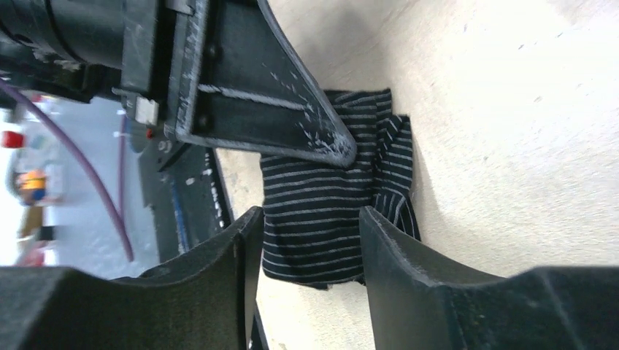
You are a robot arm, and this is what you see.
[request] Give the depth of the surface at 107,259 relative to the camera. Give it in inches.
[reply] 16.6 in
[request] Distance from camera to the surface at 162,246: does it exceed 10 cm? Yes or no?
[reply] yes
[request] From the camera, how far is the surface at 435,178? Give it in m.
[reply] 0.161 m
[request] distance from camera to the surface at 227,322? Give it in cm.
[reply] 8.6 cm
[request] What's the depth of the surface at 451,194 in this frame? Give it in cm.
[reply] 15.6 cm
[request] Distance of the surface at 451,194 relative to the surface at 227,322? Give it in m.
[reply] 0.119 m
